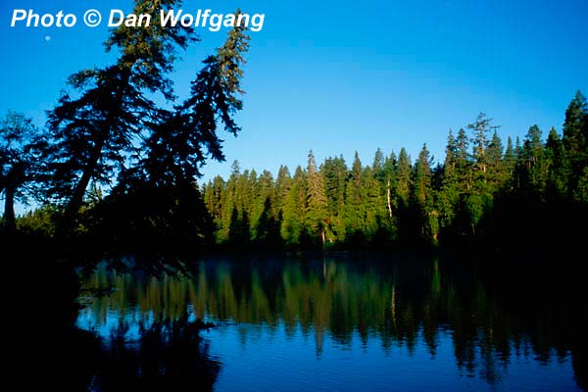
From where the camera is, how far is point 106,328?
2044 centimetres

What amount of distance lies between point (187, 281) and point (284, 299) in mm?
17329

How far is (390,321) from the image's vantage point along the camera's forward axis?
2334cm

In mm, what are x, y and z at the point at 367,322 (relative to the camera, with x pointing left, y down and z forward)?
(-3681, 6315, 23250)

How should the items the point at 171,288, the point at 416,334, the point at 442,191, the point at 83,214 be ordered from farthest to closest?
1. the point at 442,191
2. the point at 171,288
3. the point at 416,334
4. the point at 83,214

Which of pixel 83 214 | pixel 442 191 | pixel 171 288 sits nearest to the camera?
pixel 83 214

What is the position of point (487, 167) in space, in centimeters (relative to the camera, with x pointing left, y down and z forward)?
(-3063, -457, 7394)

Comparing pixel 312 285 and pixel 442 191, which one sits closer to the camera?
pixel 312 285

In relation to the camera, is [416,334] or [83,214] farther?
[416,334]

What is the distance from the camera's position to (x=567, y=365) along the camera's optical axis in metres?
15.6

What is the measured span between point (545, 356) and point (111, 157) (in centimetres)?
1758

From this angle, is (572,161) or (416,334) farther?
(572,161)

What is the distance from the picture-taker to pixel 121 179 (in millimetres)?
17781

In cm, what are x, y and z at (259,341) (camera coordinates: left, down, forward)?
(143, 596, 1914)

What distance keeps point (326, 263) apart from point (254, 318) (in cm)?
4407

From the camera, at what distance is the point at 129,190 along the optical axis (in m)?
17.3

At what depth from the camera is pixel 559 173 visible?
53.2 metres

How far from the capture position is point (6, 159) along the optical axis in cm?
2042

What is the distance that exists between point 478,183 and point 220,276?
1664 inches

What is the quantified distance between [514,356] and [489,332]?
12.8ft

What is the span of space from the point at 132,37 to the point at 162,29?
1193 millimetres

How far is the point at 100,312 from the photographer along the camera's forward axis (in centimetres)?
2558

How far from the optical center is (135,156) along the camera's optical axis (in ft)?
60.2
